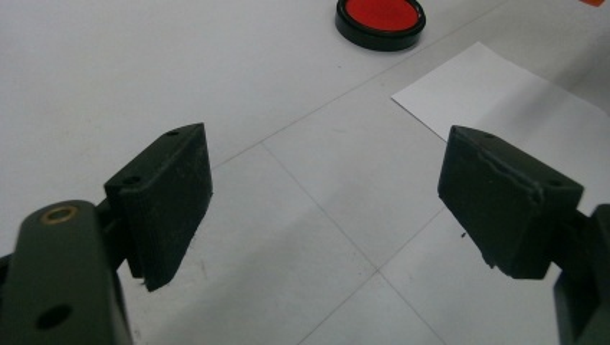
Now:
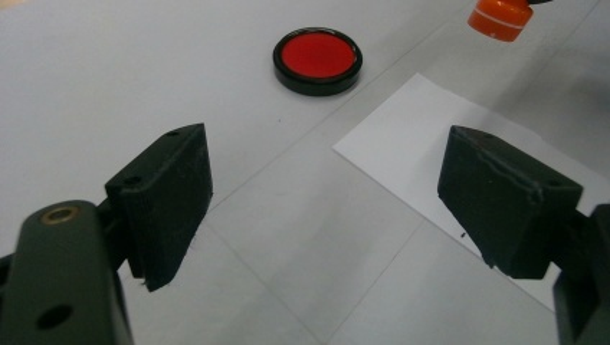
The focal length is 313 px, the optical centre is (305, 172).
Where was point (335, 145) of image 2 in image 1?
[394, 95]
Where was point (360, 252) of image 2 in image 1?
[415, 193]
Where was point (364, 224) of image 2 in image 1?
[420, 170]
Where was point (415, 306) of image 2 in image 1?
[468, 249]
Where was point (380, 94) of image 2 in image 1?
[440, 56]
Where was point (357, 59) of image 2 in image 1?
[420, 19]
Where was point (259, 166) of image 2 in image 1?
[318, 104]
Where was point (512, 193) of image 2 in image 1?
on the gripper
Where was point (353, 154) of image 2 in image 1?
[411, 106]
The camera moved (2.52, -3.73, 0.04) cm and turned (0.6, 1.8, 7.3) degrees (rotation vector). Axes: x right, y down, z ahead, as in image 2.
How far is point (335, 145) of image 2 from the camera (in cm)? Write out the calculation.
In image 1: (394, 95)
Lens distortion: small
Corrected for the turn = (394, 95) rotated by (-0.6, -1.8, -7.3) degrees = (373, 89)
Disparity in y = 89 - 145 = -56 px
Pixels from centre = 89 - 172 = -83 px
Depth = (focal length · move down - pixels from centre · move ahead) / disparity = (313 · (-3.73) - (-83) · 0.04) / (-56) = (-1167.49 - (-3.32)) / (-56) = -1164.17 / (-56) = 20.8 cm
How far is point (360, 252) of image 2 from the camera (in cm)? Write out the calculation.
In image 1: (415, 193)
Lens distortion: small
Corrected for the turn = (415, 193) rotated by (-0.6, -1.8, -7.3) degrees = (406, 183)
Disparity in y = 183 - 252 = -69 px
Pixels from centre = 183 - 172 = 11 px
Depth = (focal length · move down - pixels from centre · move ahead) / disparity = (313 · (-3.73) - 11 · 0.04) / (-69) = (-1167.49 - 0.44) / (-69) = -1167.93 / (-69) = 16.9 cm
